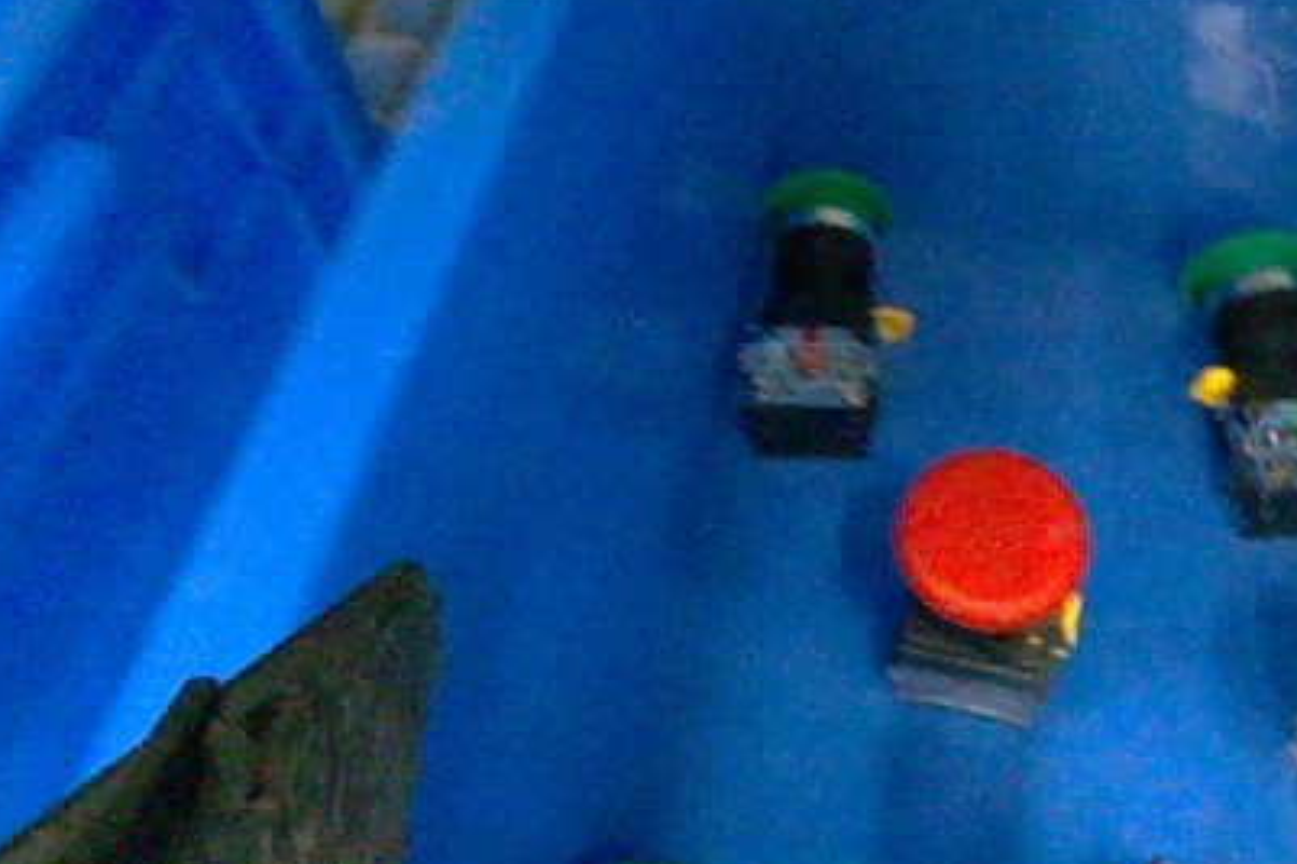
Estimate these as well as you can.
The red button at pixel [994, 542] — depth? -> 27.7 cm
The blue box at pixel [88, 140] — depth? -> 24.4 cm
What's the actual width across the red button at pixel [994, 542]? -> 4.1 cm
